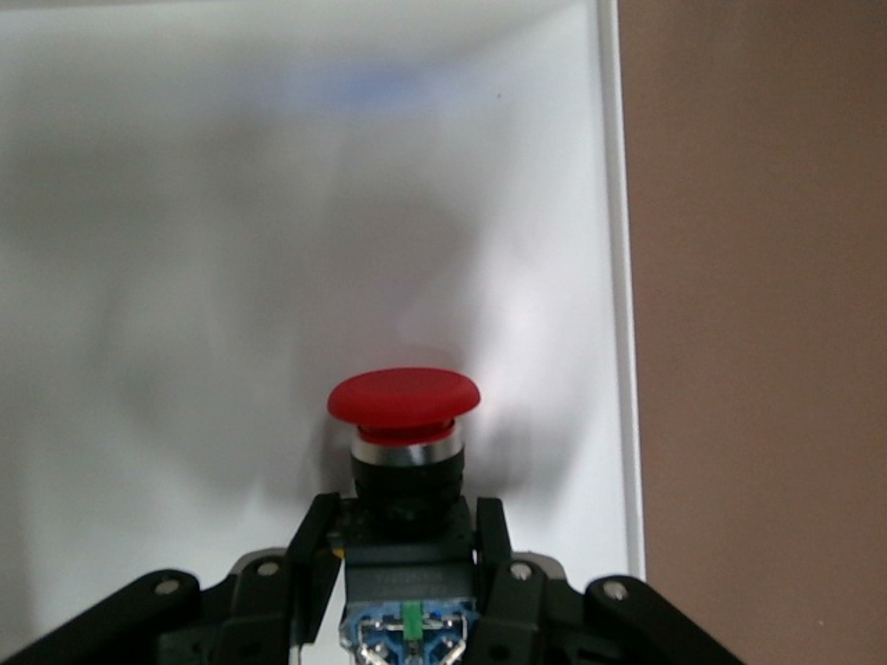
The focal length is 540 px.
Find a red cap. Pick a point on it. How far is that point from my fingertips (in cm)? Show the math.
Where the fingertips would meet: pixel (411, 529), depth ≈ 16.4 cm
Red cap: pixel (402, 405), depth ≈ 13.6 cm
Ahead = object depth - fingertip depth = 13.6 - 16.4 = -2.8 cm
Right of the fingertips ≈ 0.0 cm
Down from the fingertips ≈ -4.2 cm
Distance = √(ahead² + right² + down²) = √((-2.8)² + 0.0² + (-4.2)²) = 5.0 cm
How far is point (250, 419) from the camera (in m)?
0.169
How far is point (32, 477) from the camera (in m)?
0.168
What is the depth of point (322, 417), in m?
0.170
